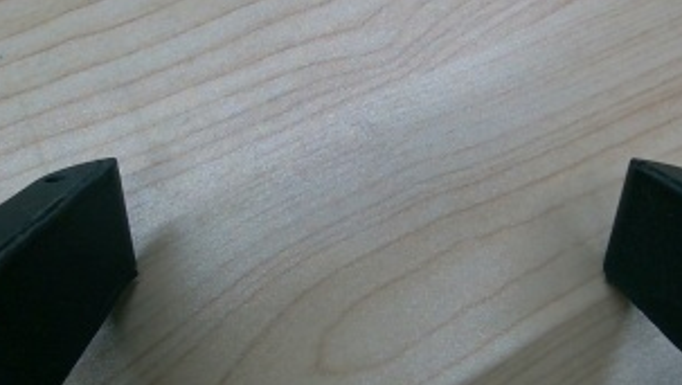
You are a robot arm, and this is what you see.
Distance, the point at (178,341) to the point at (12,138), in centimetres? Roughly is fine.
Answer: 6
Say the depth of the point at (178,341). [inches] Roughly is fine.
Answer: 4
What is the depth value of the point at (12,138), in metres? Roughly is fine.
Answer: 0.11
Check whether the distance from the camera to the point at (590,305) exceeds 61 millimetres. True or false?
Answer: true
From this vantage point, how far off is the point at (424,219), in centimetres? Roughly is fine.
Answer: 10
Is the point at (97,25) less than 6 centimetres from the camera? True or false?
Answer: false
